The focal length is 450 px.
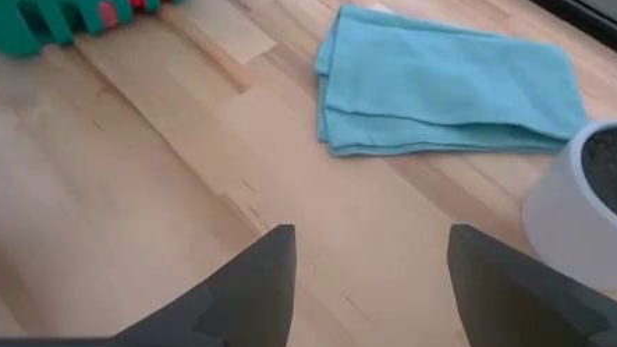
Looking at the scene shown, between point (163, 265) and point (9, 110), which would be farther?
point (9, 110)

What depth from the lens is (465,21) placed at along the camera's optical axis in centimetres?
44.0

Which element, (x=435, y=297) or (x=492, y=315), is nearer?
(x=492, y=315)

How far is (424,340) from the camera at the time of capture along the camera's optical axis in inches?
10.92

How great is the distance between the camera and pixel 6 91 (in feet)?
1.208

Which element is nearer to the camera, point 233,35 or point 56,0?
point 56,0

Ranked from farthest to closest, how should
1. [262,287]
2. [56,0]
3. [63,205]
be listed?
[56,0] → [63,205] → [262,287]

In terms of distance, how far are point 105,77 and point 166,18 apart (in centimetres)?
8.4

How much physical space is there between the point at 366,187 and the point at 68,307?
207 mm

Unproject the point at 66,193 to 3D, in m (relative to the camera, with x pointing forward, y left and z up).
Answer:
(0.323, 0.167, -0.013)

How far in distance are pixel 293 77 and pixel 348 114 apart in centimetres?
6.5

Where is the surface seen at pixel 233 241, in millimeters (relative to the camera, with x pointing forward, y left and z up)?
(308, 50, -46)

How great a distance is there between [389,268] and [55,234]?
0.222 meters

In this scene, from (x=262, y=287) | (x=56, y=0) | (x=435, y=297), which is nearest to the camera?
(x=262, y=287)

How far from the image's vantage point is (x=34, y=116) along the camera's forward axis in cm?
35.6

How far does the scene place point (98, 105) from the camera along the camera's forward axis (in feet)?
1.196

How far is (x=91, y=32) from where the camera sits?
40.4 centimetres

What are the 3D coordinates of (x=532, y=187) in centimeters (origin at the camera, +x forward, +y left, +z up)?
(32.5, -16.7, -1.0)

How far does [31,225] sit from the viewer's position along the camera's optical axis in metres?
0.309

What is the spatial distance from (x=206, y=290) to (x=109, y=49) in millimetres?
382

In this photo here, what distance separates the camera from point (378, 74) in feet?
1.250

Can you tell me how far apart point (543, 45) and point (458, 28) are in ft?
0.266

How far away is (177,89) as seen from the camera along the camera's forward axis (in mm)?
376
